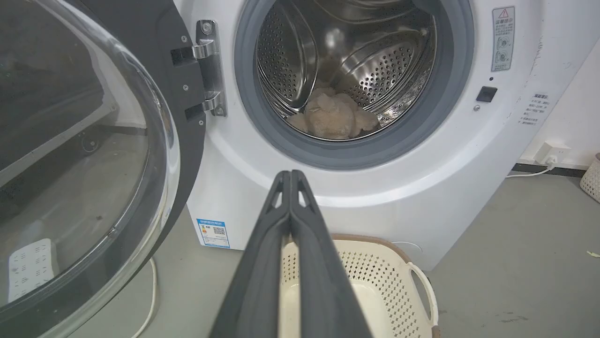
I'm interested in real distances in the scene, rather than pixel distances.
A straight line from the spot at (x=395, y=195) to the spot at (x=430, y=247) would be 0.189 meters long.
Along the camera's viewing axis, the spot at (x=430, y=247) is 0.515 meters out.
In the real scene, the spot at (x=443, y=201) and the spot at (x=259, y=189) are separated by 0.357 meters, point to point.
As the crow flies, the spot at (x=206, y=105) to the spot at (x=146, y=98) is 0.148 meters.
The spot at (x=206, y=105) has a depth from the camera of 0.344 meters.
As for the spot at (x=73, y=63) and the spot at (x=259, y=189), the farther away is the spot at (x=259, y=189).
The image puts the spot at (x=146, y=98) at a depth of 0.199 meters.
Measured from the camera, the spot at (x=395, y=195) is 0.442 meters away.
